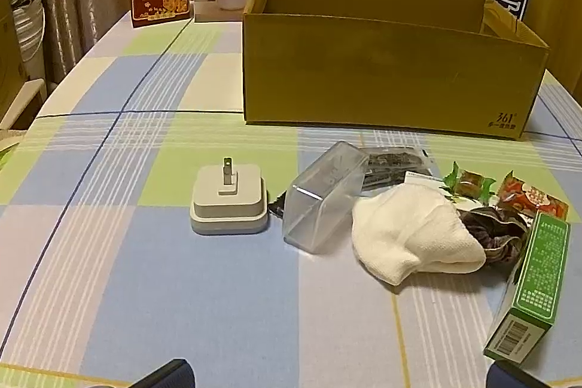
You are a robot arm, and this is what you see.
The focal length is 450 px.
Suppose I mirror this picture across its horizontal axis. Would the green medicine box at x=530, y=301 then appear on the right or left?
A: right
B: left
A

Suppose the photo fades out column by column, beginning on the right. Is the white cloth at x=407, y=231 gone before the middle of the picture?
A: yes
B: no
A

